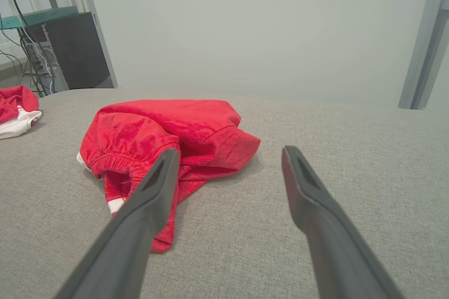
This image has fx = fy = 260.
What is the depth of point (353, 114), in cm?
39.0
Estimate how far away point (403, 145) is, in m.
0.308
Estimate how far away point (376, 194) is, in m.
0.244
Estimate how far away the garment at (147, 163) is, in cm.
26.4
